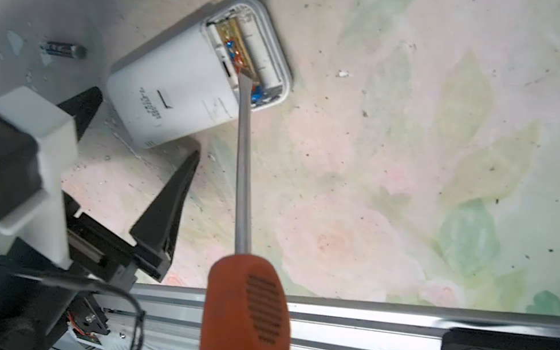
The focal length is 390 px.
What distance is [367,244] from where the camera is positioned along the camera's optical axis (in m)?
0.254

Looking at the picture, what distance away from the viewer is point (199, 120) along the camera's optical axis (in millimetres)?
242

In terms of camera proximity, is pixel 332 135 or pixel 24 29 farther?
pixel 24 29

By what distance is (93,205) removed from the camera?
37.2cm

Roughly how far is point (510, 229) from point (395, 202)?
5.5cm

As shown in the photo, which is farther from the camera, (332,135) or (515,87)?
(332,135)

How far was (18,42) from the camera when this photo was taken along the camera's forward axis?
0.302 meters

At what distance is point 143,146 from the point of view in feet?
0.923

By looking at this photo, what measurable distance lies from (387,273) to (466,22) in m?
0.145

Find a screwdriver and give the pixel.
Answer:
(244, 300)

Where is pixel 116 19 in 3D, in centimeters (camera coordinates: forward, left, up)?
(25.0, 11.0, 9.7)

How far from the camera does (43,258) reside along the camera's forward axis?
20.6cm

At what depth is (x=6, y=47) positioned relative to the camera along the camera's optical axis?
0.312 m

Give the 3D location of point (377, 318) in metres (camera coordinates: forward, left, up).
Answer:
(0.280, -0.067, -0.095)

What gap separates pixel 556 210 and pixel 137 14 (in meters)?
0.251

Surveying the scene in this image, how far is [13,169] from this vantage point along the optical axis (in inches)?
5.64

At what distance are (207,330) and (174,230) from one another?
18.5cm
